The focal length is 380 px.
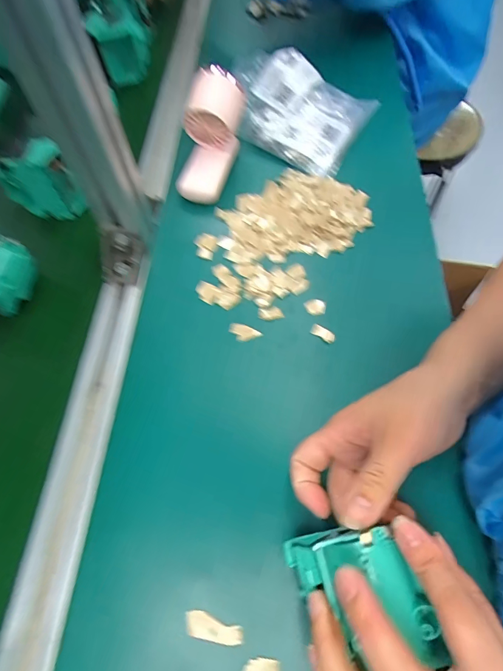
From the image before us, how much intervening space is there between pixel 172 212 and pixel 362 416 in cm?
30.8

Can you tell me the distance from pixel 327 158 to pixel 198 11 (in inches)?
18.87

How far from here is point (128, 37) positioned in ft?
1.662

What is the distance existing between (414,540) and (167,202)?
394mm

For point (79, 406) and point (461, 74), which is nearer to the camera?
point (79, 406)

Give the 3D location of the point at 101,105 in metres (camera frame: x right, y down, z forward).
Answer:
(-0.114, -0.175, 0.288)

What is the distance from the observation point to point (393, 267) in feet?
1.271

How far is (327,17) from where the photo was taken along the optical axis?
56.6 centimetres

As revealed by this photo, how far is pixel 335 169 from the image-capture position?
44.4 centimetres

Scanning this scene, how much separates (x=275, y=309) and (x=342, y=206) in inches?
5.80

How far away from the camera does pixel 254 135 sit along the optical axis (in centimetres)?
46.3

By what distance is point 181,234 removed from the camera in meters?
0.407

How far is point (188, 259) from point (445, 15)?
1.970ft

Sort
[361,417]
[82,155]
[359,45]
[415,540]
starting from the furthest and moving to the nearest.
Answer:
[359,45] → [82,155] → [361,417] → [415,540]

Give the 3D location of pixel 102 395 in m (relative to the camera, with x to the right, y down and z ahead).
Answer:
(-0.128, 0.052, 0.326)

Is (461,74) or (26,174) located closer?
(26,174)

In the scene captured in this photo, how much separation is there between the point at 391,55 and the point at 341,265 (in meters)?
0.475

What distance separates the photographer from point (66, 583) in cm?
26.6

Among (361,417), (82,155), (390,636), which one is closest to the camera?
(390,636)

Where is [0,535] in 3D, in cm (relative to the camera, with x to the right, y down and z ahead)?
(-19.6, 15.6, 29.7)

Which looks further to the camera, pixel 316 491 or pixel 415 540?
pixel 316 491

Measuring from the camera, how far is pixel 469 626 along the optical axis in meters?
0.171

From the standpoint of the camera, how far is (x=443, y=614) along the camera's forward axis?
176 mm
